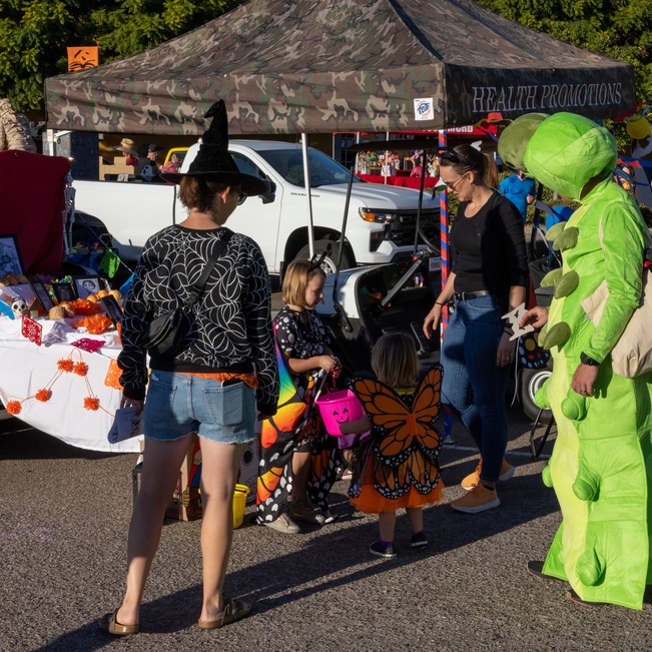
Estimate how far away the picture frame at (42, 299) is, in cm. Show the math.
Edge pixels: (31, 281), (47, 313)
Physical size: about 21.7 cm
Size in the image = sqrt((47 - 31)^2 + (313 - 281)^2) = 36 px
Focal length: about 1100 px
Depth = focal length * physical size / size in the image = 1100 * 21.7 / 36 = 663.1 cm
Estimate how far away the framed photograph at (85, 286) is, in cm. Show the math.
Edge pixels: (73, 287), (102, 287)
Physical size: about 18.2 cm
Size in the image = 102 - 73 = 29 px
Depth = focal length * physical size / size in the image = 1100 * 18.2 / 29 = 690.3 cm
